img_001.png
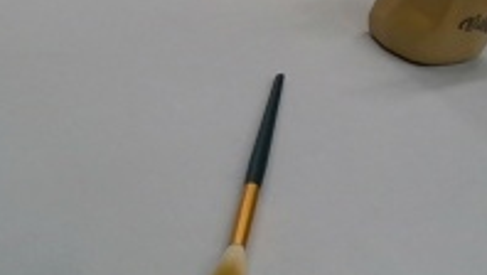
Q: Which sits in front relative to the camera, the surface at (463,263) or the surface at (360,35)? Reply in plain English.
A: Of the surface at (463,263) and the surface at (360,35), the lower depth value goes to the surface at (463,263).
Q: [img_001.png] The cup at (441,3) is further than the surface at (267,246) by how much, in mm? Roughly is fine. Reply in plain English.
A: Behind the surface at (267,246), at a greater camera distance, sits the cup at (441,3), by 133 millimetres.
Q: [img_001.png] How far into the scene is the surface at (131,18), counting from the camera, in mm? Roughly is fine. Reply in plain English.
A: The distance between the camera and the surface at (131,18) comes out to 347 millimetres.
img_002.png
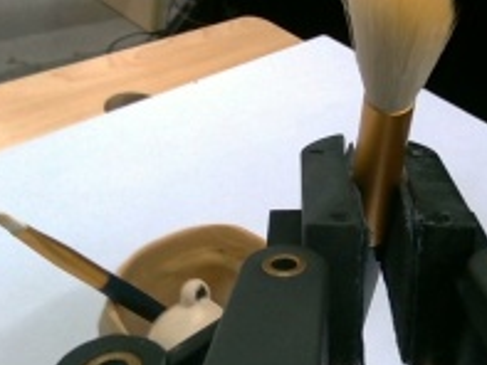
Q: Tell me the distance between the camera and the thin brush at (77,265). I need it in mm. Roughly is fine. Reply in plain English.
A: Along the camera's viewing axis, the thin brush at (77,265) is 184 millimetres out.
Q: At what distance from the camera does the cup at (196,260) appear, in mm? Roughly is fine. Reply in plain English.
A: In camera coordinates, the cup at (196,260) has a depth of 245 millimetres.
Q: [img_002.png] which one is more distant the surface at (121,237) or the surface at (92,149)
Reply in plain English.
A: From the camera's viewpoint, the farther of the surface at (121,237) and the surface at (92,149) is the surface at (92,149).
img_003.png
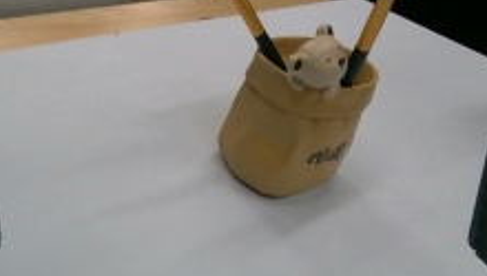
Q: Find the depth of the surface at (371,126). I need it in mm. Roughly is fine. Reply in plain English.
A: The surface at (371,126) has a depth from the camera of 405 millimetres.
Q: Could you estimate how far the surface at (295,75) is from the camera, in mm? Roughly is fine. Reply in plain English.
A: Looking through the camera, the surface at (295,75) is about 252 millimetres away.
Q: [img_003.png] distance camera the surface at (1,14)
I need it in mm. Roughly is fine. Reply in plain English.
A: The distance between the camera and the surface at (1,14) comes out to 1925 millimetres.
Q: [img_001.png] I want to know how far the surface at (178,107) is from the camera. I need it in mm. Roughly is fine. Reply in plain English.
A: Relative to the camera, the surface at (178,107) sits at a depth of 273 millimetres.
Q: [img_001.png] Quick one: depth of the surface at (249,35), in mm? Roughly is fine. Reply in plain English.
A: The camera is separated from the surface at (249,35) by 358 millimetres.
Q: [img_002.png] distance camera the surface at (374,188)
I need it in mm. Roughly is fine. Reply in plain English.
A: Relative to the camera, the surface at (374,188) sits at a depth of 92 millimetres.
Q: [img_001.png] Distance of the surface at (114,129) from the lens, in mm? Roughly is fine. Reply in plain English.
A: The surface at (114,129) sits 249 millimetres from the camera.
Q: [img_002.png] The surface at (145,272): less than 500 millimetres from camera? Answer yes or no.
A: yes
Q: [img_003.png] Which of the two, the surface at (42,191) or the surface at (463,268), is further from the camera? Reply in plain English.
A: Measured from the camera, the farther of the surface at (42,191) and the surface at (463,268) is the surface at (463,268).
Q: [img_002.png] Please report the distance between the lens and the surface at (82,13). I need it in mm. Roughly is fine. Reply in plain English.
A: The camera depth at the surface at (82,13) is 2044 millimetres.
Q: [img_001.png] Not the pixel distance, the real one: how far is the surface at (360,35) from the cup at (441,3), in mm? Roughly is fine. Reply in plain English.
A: The segment joining the surface at (360,35) and the cup at (441,3) has a length of 63 millimetres.
